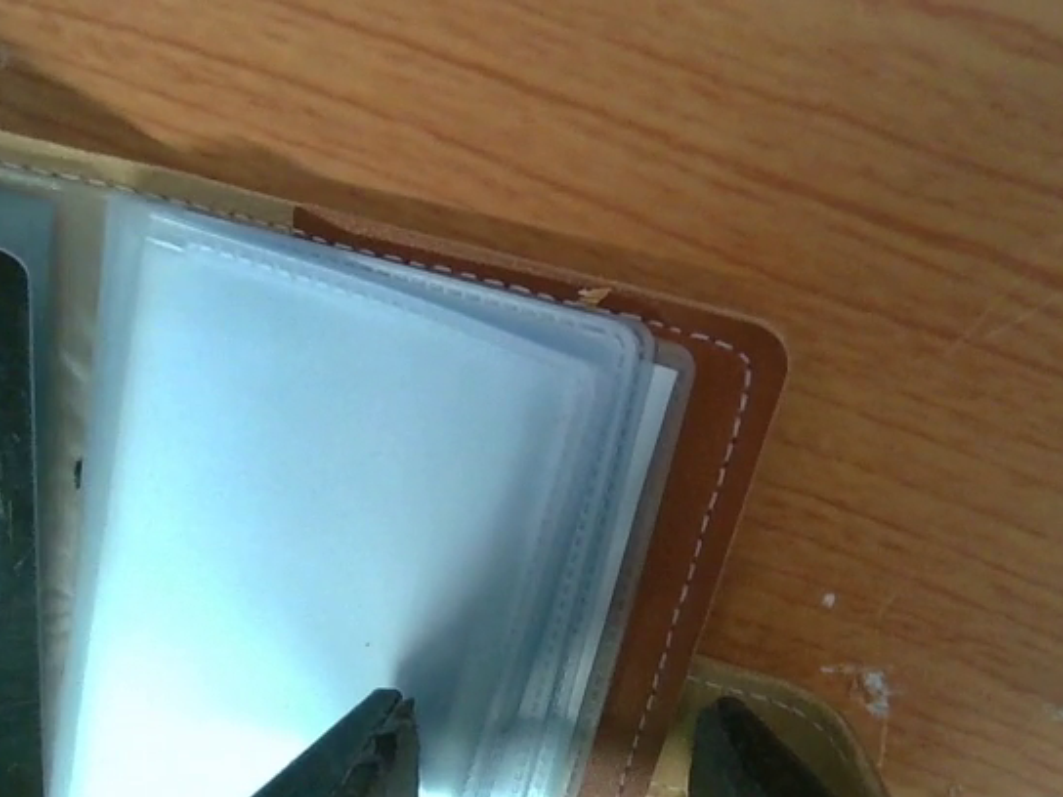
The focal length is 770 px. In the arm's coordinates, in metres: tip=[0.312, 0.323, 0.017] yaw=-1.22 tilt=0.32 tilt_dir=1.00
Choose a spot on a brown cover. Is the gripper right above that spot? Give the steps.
Brown cover: pixel (741, 362)
Going straight down, the gripper lands at: (564, 725)
Error right in the picture ≈ 0.020 m
Error up in the picture ≈ 0.045 m
Picture right, in the arm's axes = (cos(yaw), sin(yaw)) = (cos(-1.22), sin(-1.22)) = (0.344, -0.939)
Picture up, in the arm's axes = (-sin(yaw), cos(yaw)) = (0.939, 0.344)
Move = error right × picture right + error up × picture up = 0.020 × (0.344, -0.939) + 0.045 × (0.939, 0.344) = (0.049, -0.003) m
Target = tip + move = (0.312, 0.323) + (0.049, -0.003) = (0.361, 0.320) m
Distance to move = √(0.049² + (-0.003)²) = 0.049 m
Lined up (within 0.02 m)? 0.049 ≥ 0.02, so no
